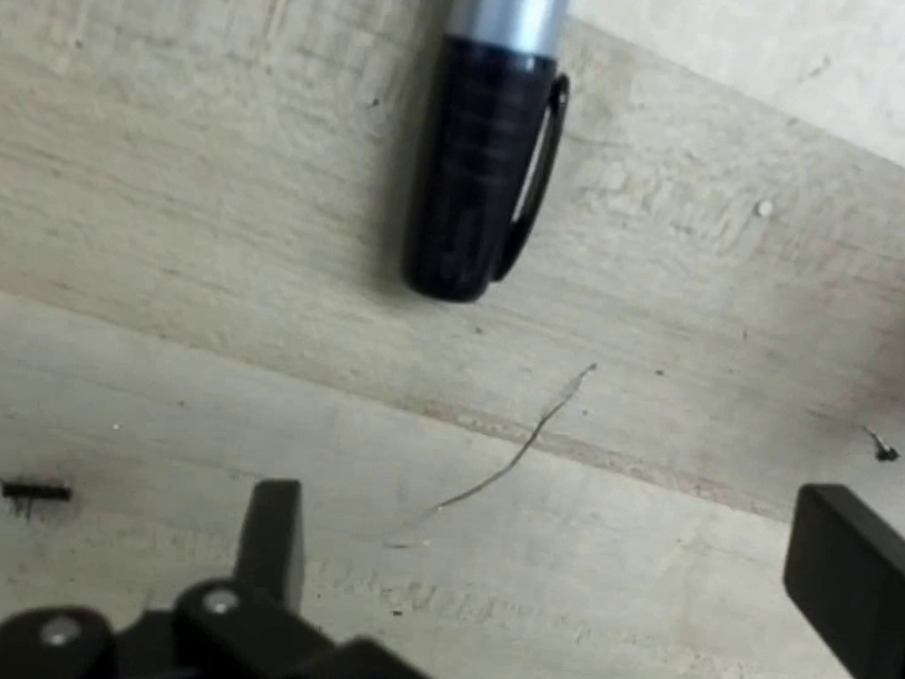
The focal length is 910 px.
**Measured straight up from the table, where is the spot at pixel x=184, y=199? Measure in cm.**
Approximately 0.0 centimeters.

